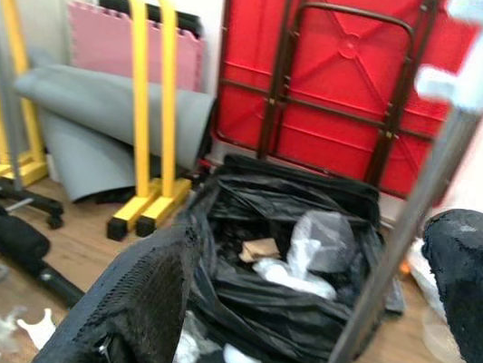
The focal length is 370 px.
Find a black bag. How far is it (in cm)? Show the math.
Location: (253, 199)
Opposite edges: (226, 342), (309, 174)
Apparent size = √((309 − 226)² + (342 − 174)²) = 187 px
True size ≈ 46.5 cm
Distance = focal length × true size / apparent size = 370 × 46.5 / 187 = 92.0 cm
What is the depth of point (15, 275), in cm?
94.2
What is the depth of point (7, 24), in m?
1.087
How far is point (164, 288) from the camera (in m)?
0.080
